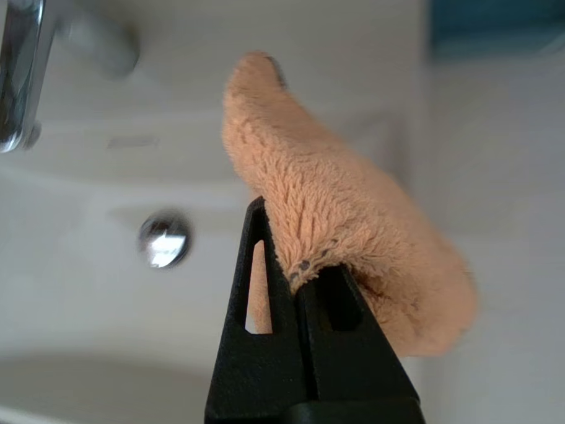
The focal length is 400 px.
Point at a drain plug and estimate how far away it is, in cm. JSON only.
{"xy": [163, 238], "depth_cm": 53.2}
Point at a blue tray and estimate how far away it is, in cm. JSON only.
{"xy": [499, 19], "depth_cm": 31.5}
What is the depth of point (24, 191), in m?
0.568
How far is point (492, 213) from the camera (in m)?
0.340
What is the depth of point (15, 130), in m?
0.315
